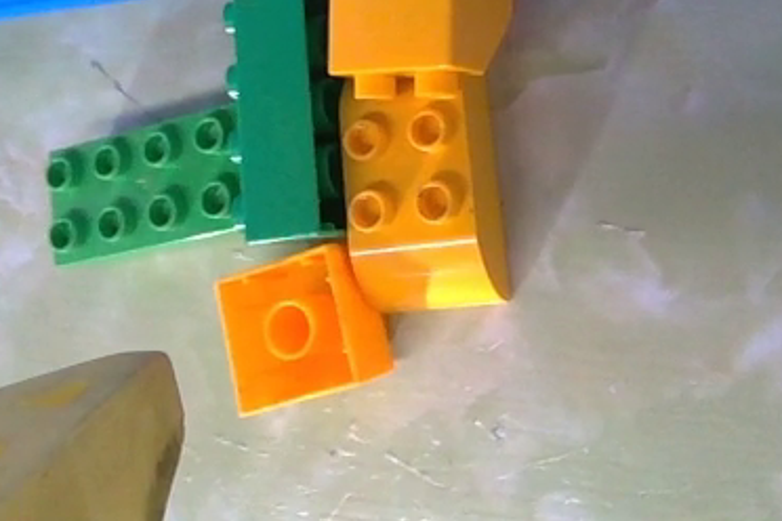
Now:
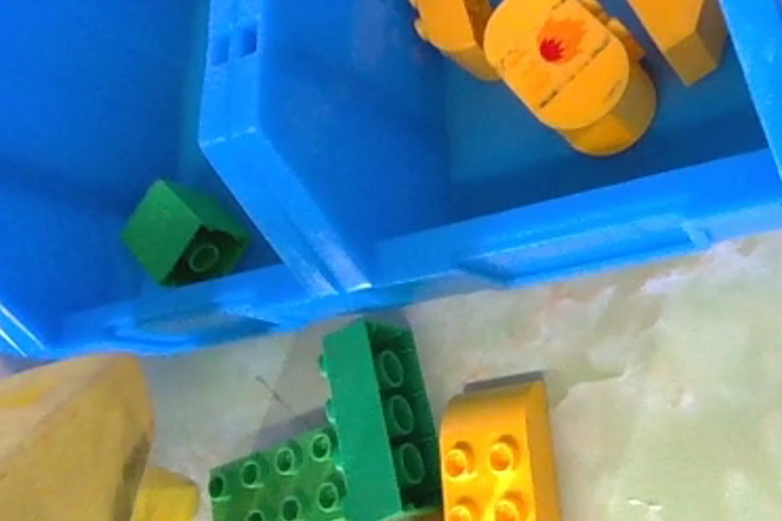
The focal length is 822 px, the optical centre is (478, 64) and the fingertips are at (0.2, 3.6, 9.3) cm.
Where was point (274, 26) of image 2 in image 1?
out of view
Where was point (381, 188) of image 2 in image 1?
out of view
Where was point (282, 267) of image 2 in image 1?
out of view
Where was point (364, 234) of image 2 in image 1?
out of view
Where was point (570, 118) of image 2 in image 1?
out of view
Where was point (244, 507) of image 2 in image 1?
[96, 202]
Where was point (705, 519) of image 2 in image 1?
[703, 250]
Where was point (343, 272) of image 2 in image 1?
out of view
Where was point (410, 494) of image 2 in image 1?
[332, 210]
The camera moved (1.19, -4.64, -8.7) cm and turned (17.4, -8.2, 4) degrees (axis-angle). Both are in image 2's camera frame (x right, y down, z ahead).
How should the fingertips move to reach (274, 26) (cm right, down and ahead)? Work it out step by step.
Match in image 1: out of view, so can't triangulate
Depth by eye ≈ 25.3 cm
Right of the camera = (x - centre x) * depth / focal length = (274 - 478) * 25.3 / 822 = -6.3 cm
Down from the camera = (y - centre y) * depth / focal length = (26 - 64) * 25.3 / 822 = -1.2 cm
Offset = (right, down, depth) - fingertips = (-6.3, -1.2, 25.3) - (0.2, 3.6, 9.3) = (-6.5, -4.8, 16.0) cm
Between the fingers? no
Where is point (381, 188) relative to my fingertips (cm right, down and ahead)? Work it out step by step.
Match in image 1: out of view, so can't triangulate
Depth by eye ≈ 28.0 cm
Right of the camera = (x - centre x) * depth / focal length = (381 - 478) * 28.0 / 822 = -3.3 cm
Down from the camera = (y - centre y) * depth / focal length = (188 - 64) * 28.0 / 822 = 4.2 cm
Offset = (right, down, depth) - fingertips = (-3.3, 4.2, 28.0) - (0.2, 3.6, 9.3) = (-3.5, 0.6, 18.7) cm
Between the fingers? no
